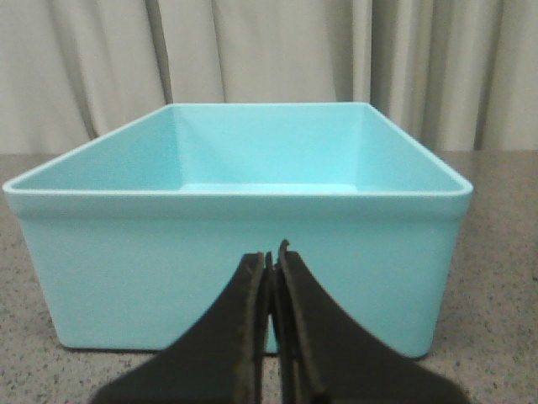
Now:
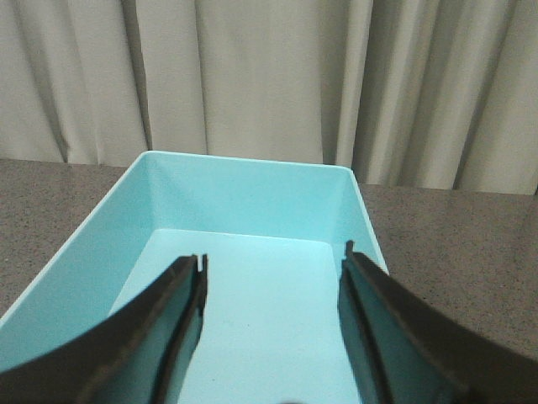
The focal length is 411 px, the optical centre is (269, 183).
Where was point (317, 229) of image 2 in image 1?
[341, 171]
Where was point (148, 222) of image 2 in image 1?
[177, 174]
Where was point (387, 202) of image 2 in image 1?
hidden
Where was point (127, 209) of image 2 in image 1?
[156, 146]
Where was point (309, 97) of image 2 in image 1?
[322, 65]
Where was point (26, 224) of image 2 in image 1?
hidden
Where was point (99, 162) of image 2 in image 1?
hidden
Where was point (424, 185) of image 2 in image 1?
[445, 148]
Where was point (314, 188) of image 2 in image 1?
[334, 127]
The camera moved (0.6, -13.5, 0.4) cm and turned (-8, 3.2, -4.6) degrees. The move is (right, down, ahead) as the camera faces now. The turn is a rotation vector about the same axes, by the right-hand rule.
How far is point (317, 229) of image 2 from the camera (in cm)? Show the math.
In image 1: (341, 171)
Lens distortion: small
Without the rotation = (341, 171) rotated by (8, -3.2, 4.6) degrees = (321, 118)
Shift in y = 118 - 229 = -111 px
Pixels from centre = 118 - 183 = -65 px
Depth = (focal length * move down - pixels from centre * move ahead) / shift = (411 * (-13.5) - (-65) * 0.4) / (-111) = (-5548.5 - (-26)) / (-111) = -5522.5 / (-111) = 49.8 cm
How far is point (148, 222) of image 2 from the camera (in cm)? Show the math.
In image 1: (177, 174)
Lens distortion: small
Without the rotation = (177, 174) rotated by (8, -3.2, 4.6) degrees = (154, 107)
Shift in y = 107 - 222 = -115 px
Pixels from centre = 107 - 183 = -76 px
Depth = (focal length * move down - pixels from centre * move ahead) / shift = (411 * (-13.5) - (-76) * 0.4) / (-115) = (-5548.5 - (-30.4)) / (-115) = -5518.1 / (-115) = 48.0 cm
